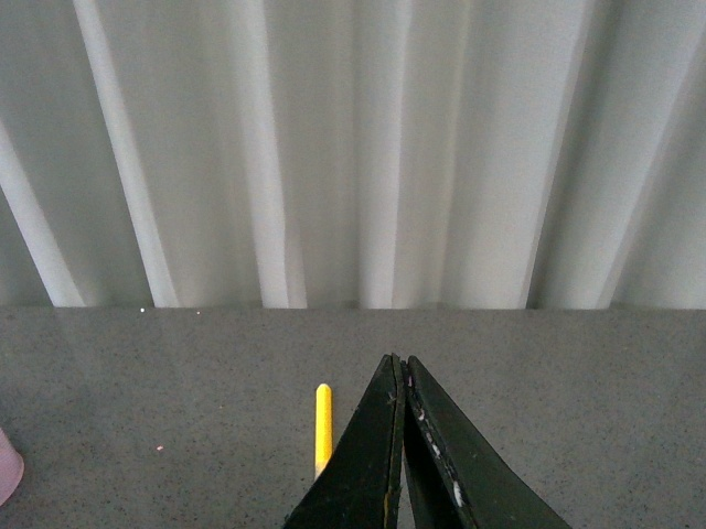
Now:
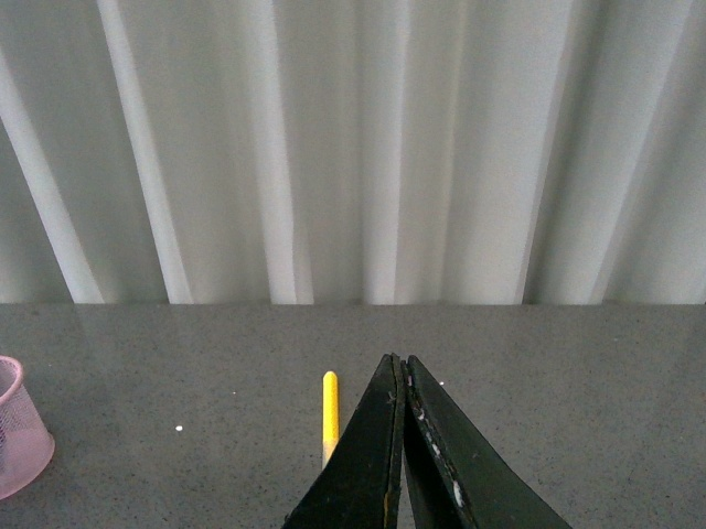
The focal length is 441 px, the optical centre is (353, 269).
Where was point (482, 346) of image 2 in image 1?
[485, 355]
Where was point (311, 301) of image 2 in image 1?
[304, 305]
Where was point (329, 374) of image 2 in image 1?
[322, 386]
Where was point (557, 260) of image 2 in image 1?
[563, 263]
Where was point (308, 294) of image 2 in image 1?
[301, 298]
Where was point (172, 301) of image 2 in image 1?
[157, 304]
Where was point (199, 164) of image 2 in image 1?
[183, 160]
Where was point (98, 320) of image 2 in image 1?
[78, 325]
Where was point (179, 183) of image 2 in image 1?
[162, 180]
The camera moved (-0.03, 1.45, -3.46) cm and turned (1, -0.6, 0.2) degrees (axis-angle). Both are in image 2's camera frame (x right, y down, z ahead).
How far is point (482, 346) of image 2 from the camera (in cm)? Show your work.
Match in image 1: (485, 355)
Lens distortion: small
Corrected for the turn = (485, 355) rotated by (-1, 0.6, -0.2) degrees = (491, 363)
Disparity in y = 363 - 346 = 17 px
Pixels from centre = 363 - 269 = 94 px
Depth = (focal length * move down - pixels from centre * move ahead) / disparity = (441 * 1.45 - 94 * (-3.46)) / 17 = (639.45 - (-325.24)) / 17 = 964.69 / 17 = 56.7 cm
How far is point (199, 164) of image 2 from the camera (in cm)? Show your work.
Match in image 1: (183, 160)
Lens distortion: small
Corrected for the turn = (183, 160) rotated by (-1, 0.6, -0.2) degrees = (189, 169)
Disparity in x = 189 - 199 = -10 px
Pixels from centre = 189 - 353 = -164 px
Depth = (focal length * move right - pixels from centre * move ahead) / disparity = (441 * (-0.03) - (-164) * (-3.46)) / (-10) = (-13.23 - 567.44) / (-10) = -580.67 / (-10) = 58.1 cm
